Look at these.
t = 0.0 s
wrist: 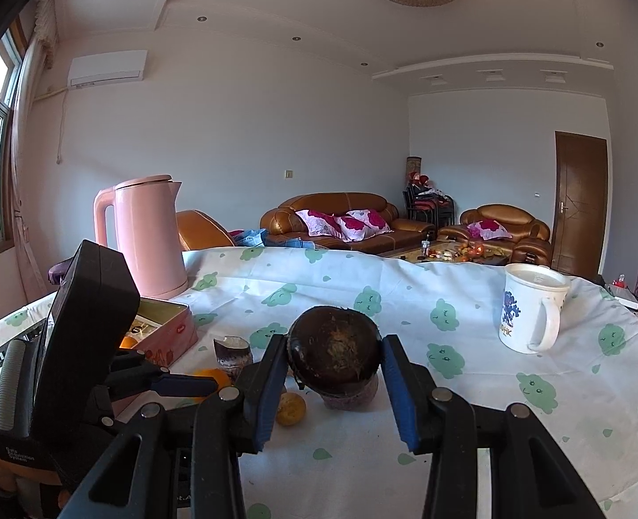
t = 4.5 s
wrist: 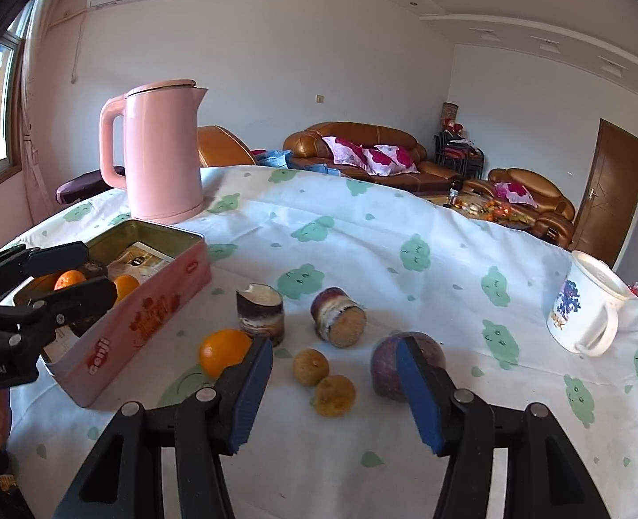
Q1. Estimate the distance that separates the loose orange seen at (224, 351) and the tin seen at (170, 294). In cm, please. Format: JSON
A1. {"answer_cm": 9.4}

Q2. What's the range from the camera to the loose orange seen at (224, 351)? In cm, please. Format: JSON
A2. {"answer_cm": 16.0}

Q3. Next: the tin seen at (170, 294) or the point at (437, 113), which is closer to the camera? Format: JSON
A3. {"answer": "tin seen at (170, 294)"}

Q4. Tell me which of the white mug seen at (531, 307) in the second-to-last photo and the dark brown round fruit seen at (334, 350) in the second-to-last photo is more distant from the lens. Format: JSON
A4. {"answer": "white mug"}

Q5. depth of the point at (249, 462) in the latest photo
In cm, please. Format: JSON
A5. {"answer_cm": 12.3}

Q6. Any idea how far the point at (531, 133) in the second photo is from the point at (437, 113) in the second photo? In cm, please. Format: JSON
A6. {"answer_cm": 158.2}

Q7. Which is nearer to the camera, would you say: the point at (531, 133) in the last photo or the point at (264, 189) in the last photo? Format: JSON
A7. {"answer": "point at (264, 189) in the last photo"}

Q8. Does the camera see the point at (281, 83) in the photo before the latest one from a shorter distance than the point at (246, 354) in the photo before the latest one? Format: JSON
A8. {"answer": false}

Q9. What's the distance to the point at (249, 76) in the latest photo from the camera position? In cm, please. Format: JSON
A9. {"answer_cm": 209.2}

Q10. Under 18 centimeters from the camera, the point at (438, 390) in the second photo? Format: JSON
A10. {"answer": true}

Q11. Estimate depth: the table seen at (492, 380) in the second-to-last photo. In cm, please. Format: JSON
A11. {"answer_cm": 22.1}

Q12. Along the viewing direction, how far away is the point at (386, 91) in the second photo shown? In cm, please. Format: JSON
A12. {"answer_cm": 299.4}

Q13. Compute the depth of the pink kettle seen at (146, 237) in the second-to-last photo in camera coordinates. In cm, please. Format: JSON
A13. {"answer_cm": 41.9}

